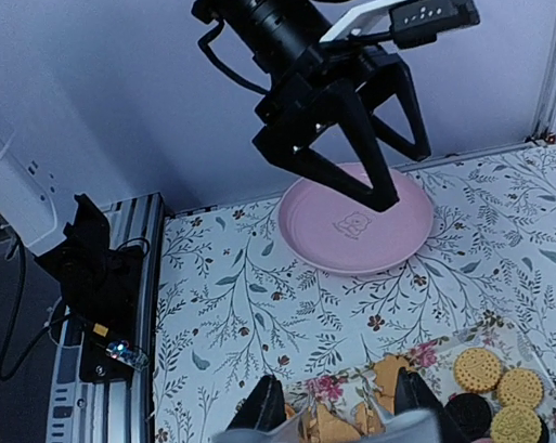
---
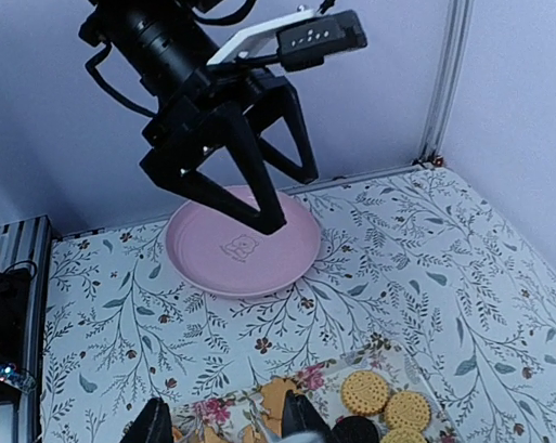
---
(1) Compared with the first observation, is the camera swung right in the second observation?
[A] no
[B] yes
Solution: B
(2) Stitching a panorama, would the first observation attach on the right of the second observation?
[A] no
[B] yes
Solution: A
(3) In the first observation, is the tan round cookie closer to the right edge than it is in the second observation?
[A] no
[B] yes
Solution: B
